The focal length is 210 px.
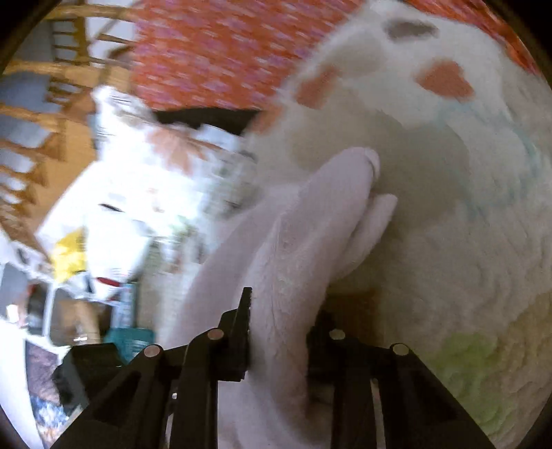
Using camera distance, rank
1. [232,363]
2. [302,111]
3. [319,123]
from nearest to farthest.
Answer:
[232,363] → [319,123] → [302,111]

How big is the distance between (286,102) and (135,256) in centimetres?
82.5

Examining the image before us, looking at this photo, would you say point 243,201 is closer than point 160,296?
Yes

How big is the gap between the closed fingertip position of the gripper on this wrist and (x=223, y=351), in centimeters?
6.0

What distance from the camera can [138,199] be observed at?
0.50m

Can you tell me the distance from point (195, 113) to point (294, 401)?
1.652ft

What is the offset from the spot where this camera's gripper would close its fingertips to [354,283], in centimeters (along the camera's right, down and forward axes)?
(6.0, -0.2, 2.0)

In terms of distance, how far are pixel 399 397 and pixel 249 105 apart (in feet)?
1.64

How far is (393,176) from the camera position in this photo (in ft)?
0.47

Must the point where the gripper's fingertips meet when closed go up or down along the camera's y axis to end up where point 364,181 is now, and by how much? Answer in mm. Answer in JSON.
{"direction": "up", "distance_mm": 69}

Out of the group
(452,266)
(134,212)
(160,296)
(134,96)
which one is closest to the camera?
(452,266)

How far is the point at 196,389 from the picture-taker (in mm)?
48

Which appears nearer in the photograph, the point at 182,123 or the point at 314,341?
the point at 314,341

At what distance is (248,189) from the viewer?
0.32 m

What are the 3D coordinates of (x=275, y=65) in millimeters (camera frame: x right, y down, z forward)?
(5, -337, 317)

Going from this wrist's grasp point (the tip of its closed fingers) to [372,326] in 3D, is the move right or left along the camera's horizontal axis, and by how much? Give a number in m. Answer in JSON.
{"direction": "right", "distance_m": 0.068}

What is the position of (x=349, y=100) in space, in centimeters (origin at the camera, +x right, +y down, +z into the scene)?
(8.3, -14.9, 18.5)

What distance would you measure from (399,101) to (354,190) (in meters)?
0.12

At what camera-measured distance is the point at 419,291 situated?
110 millimetres

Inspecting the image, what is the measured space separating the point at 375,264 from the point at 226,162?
36.8cm

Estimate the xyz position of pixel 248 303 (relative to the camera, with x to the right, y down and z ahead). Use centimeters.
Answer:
(-1.2, 3.2, 10.0)

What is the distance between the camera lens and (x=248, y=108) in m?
0.41

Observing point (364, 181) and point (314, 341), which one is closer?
point (314, 341)

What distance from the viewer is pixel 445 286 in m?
0.10

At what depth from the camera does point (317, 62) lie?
0.25m

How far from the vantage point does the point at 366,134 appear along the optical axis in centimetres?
16.6

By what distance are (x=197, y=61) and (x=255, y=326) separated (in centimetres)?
45.2
